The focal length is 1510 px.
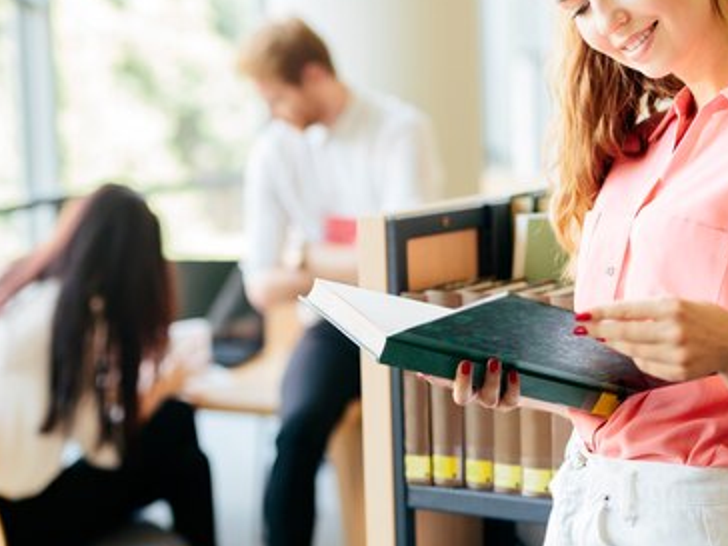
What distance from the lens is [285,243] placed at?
3.97 m

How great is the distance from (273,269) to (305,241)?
110mm

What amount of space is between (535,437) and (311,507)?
1345 mm

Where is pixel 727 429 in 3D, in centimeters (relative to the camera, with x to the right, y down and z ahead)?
(35, 15, 149)

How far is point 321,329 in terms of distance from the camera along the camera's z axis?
11.7 ft

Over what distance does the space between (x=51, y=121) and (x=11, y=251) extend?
1.99 feet

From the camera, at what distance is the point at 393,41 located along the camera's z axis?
575 cm

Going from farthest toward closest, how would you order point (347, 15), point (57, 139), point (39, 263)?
point (57, 139)
point (347, 15)
point (39, 263)

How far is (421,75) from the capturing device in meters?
5.83

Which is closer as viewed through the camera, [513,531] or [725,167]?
[725,167]

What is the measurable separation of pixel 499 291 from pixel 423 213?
17 cm

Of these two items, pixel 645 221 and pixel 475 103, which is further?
pixel 475 103

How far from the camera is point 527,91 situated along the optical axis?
953 cm

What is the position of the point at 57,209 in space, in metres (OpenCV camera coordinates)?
(-1.27, -0.26, 6.21)

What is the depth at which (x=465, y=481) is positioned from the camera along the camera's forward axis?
2.22 meters

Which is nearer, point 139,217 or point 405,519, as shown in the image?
point 405,519

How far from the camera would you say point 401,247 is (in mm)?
2205

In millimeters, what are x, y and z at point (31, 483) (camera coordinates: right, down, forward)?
(-699, 441, 3169)

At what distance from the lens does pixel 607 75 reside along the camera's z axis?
1724 mm

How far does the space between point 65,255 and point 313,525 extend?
2.68 feet

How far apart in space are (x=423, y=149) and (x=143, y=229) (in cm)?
83

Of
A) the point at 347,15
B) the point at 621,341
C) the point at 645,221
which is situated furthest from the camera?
the point at 347,15

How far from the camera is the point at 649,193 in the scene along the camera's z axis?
1.55 metres
